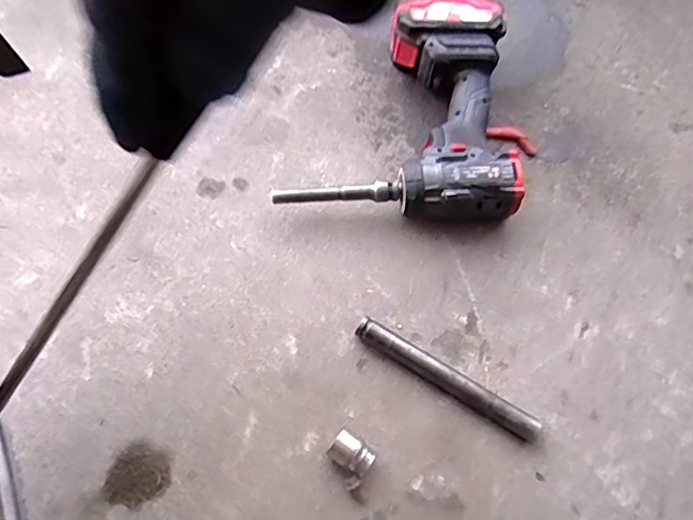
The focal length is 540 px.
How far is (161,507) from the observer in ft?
1.50

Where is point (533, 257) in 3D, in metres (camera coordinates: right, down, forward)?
(0.192, -0.002, 0.556)

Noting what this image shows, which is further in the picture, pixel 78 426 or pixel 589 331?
pixel 589 331

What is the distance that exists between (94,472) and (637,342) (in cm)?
51.5

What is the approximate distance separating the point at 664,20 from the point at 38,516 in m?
0.84

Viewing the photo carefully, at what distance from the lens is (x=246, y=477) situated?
471 millimetres

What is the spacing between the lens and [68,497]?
1.489 ft

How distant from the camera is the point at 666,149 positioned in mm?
604

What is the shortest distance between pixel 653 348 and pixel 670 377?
0.098 feet

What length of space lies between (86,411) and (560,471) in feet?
1.40

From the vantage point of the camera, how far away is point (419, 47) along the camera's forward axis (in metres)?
0.57

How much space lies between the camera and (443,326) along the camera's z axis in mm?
529

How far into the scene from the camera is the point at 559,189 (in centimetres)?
58.4

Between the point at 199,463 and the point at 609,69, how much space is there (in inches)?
24.29

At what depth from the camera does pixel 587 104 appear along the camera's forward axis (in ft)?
2.04

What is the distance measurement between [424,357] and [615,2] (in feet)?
1.68

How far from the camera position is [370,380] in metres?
0.51

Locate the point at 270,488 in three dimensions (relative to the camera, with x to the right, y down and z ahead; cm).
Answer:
(-6.6, 19.8, 46.8)

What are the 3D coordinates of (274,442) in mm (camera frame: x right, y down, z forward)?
(-65, 163, 483)

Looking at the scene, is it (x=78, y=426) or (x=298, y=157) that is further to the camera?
(x=298, y=157)

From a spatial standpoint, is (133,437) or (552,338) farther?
(552,338)
